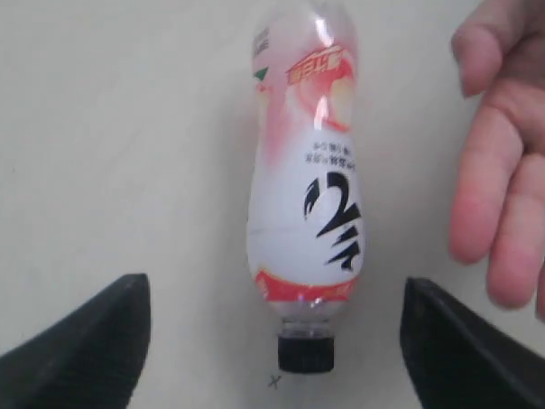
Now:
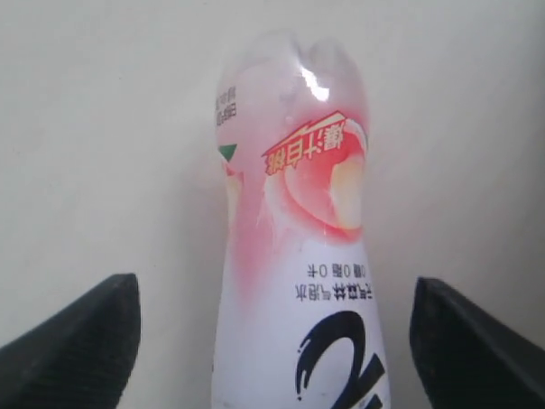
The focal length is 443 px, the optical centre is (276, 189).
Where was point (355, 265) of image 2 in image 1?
[345, 148]
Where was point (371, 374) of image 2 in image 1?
[351, 213]
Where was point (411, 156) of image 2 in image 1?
[393, 94]
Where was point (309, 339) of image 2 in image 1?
[312, 185]
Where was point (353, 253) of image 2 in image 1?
[344, 139]
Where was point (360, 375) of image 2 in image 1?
[344, 210]
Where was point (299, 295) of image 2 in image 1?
[307, 159]
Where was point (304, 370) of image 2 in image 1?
[309, 202]
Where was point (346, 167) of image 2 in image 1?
[342, 83]
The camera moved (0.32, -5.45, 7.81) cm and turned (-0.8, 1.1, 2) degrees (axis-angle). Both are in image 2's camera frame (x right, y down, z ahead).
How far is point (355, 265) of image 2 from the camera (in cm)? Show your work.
Same point in image 1: (345, 148)
Lens distortion: small
With the camera's turn undone = (345, 148) rotated by (0.8, -1.1, -2) degrees = (335, 140)
Disparity in y = 140 − 265 = -125 px
Pixels from centre = 140 − 189 = -49 px
Depth = (focal length × move down − pixels from centre × move ahead) / disparity = (443 × (-5.45) − (-49) × 7.81) / (-125) = (-2414.35 − (-382.69)) / (-125) = -2031.66 / (-125) = 16.3 cm
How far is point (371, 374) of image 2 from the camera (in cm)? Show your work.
Same point in image 1: (351, 213)
Lens distortion: small
With the camera's turn undone = (351, 213) rotated by (0.8, -1.1, -2) degrees = (343, 204)
Disparity in y = 204 − 374 = -170 px
Pixels from centre = 204 − 189 = 15 px
Depth = (focal length × move down − pixels from centre × move ahead) / disparity = (443 × (-5.45) − 15 × 7.81) / (-170) = (-2414.35 − 117.15) / (-170) = -2531.5 / (-170) = 14.9 cm
